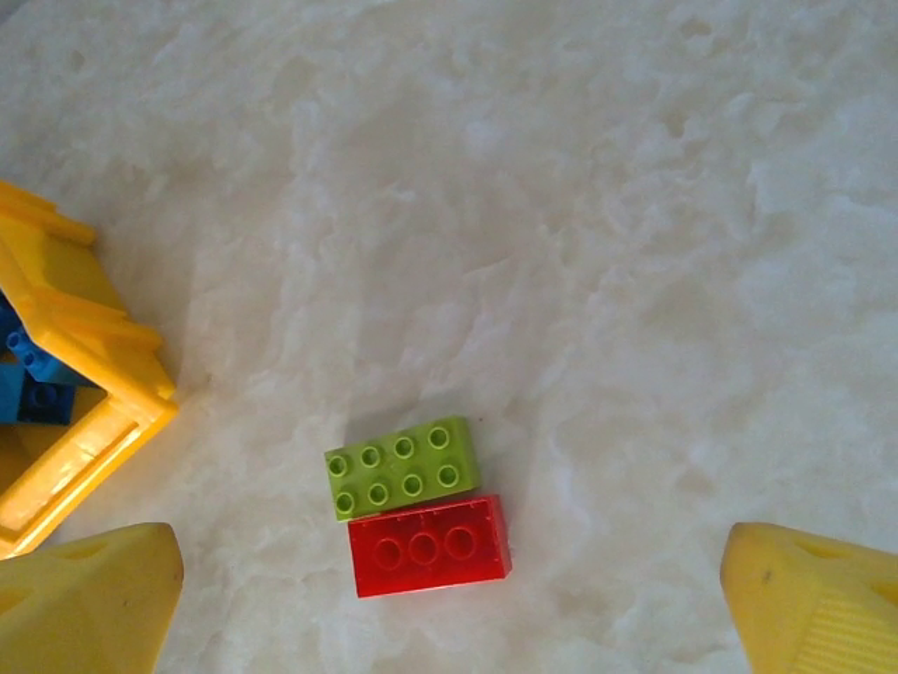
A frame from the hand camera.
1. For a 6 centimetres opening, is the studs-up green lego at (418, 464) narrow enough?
Yes
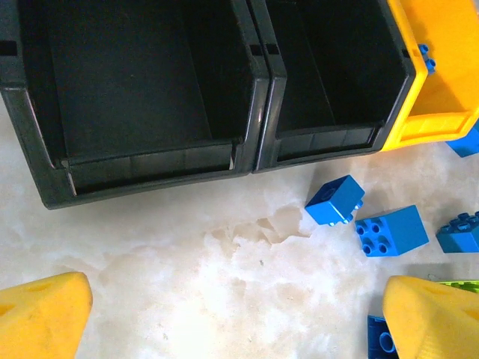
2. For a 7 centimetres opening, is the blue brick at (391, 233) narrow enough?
Yes
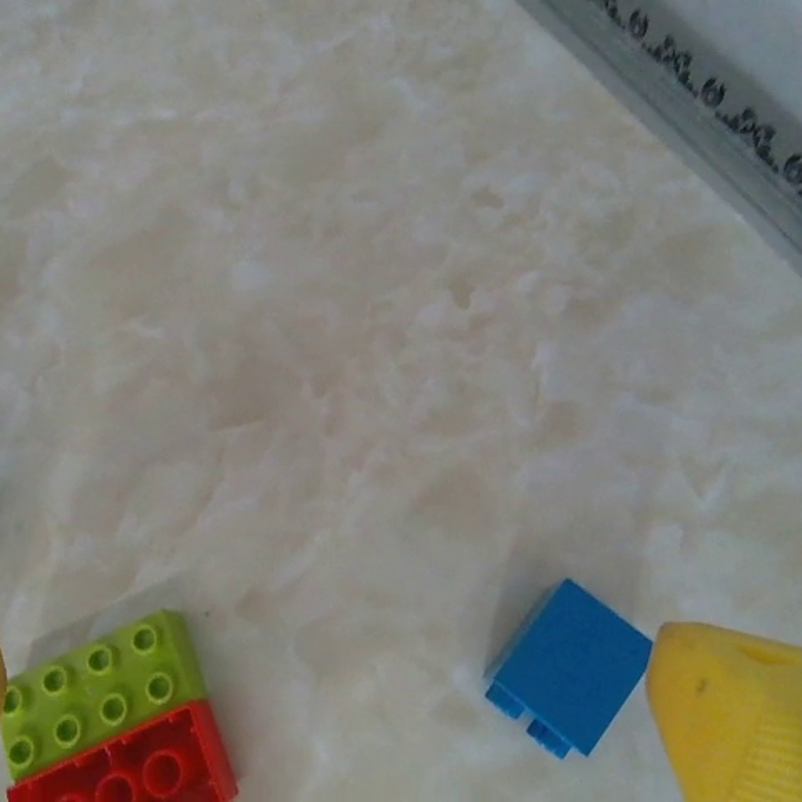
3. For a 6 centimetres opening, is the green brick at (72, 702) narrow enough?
Yes
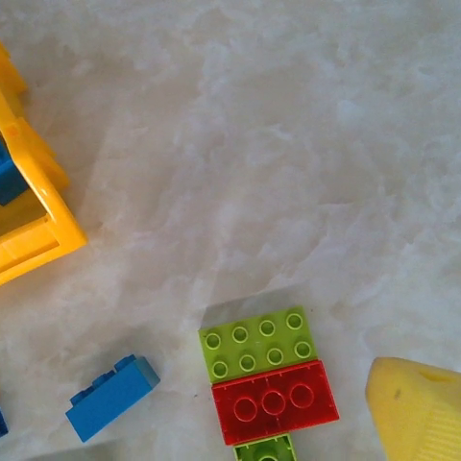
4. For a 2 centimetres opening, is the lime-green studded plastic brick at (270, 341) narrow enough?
No
